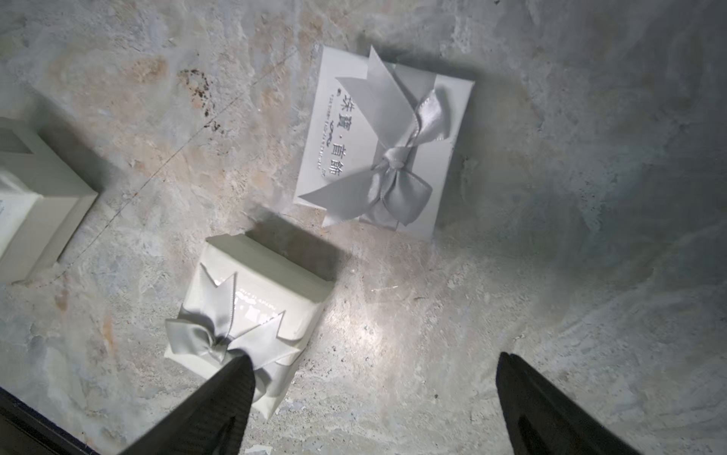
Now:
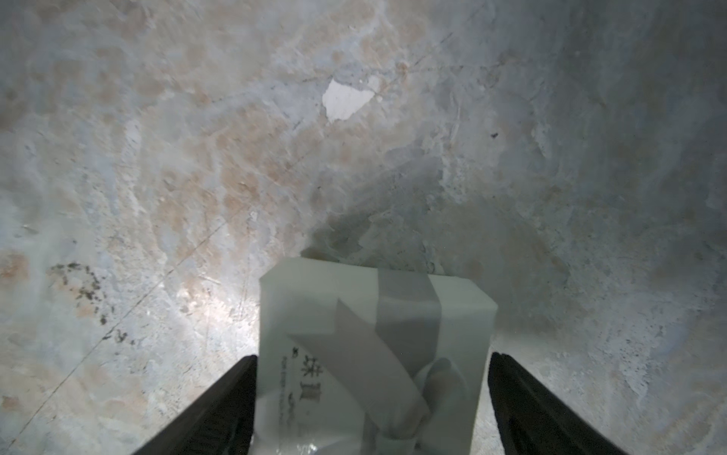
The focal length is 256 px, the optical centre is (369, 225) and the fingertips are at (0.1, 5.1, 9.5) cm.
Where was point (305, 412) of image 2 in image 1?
[339, 136]
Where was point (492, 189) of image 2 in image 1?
[490, 44]
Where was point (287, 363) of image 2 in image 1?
[333, 99]
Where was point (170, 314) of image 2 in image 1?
[250, 114]
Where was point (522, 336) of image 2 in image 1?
[500, 167]
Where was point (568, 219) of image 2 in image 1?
[547, 74]
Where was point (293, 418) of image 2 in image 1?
[331, 139]
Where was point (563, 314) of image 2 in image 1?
[535, 152]
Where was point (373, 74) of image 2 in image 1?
out of view
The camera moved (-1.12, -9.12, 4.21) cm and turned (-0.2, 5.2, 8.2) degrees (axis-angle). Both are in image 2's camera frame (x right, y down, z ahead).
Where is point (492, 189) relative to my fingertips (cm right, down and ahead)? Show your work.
Same point in image 1: (490, 44)
Lens distortion: small, but non-square pixels can throw off triangulation
Depth by eye ≈ 11.0 cm
Right of the camera = (x - centre x) · depth / focal length = (492 - 369) · 11.0 / 256 = 5.3 cm
Down from the camera = (y - centre y) · depth / focal length = (189 - 225) · 11.0 / 256 = -1.5 cm
From the fingertips = (right, down, depth) - fingertips = (5.3, -1.5, 11.0) - (0.1, 5.1, 9.5) = (5.2, -6.6, 1.5) cm
Is that point where the fingertips would close? no
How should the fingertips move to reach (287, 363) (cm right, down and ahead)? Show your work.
Same point in image 1: (333, 99)
Lens distortion: small, but non-square pixels can throw off triangulation
Depth by eye ≈ 8.3 cm
Right of the camera ≈ -2.7 cm
Down from the camera ≈ 4.2 cm
From the fingertips = (right, down, depth) - fingertips = (-2.7, 4.2, 8.3) - (0.1, 5.1, 9.5) = (-2.8, -0.9, -1.2) cm
Is that point where the fingertips would close? maybe
